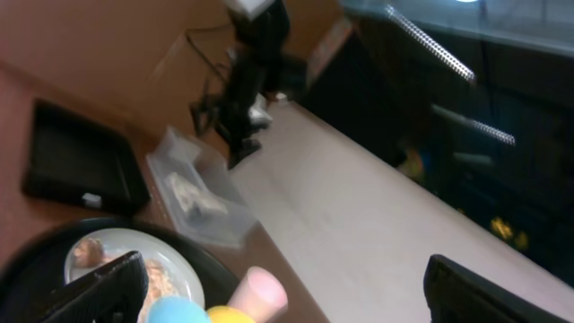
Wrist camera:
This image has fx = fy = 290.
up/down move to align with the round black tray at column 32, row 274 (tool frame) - down by 17 centimeters
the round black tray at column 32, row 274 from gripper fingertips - 36 centimeters
